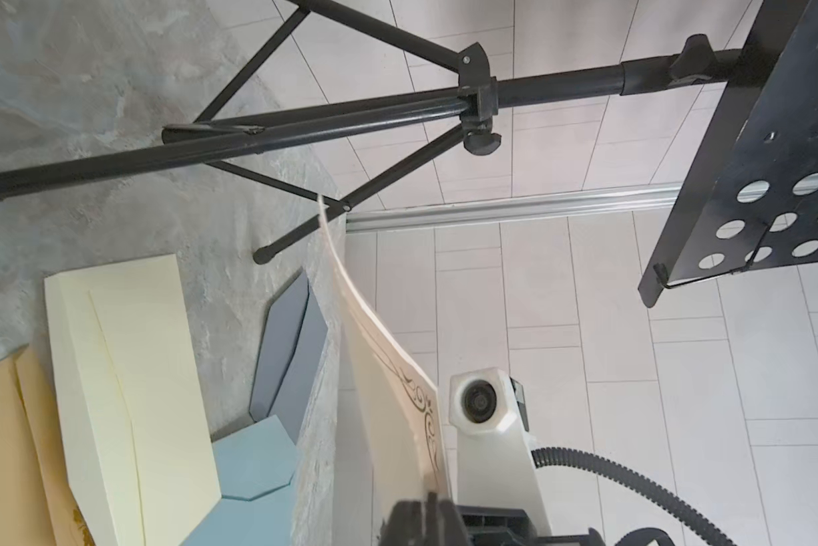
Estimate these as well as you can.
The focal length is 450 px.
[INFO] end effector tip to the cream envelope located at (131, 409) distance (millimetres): 335
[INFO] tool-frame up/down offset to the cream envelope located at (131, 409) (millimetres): down 158
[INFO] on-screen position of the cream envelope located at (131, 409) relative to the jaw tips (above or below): above
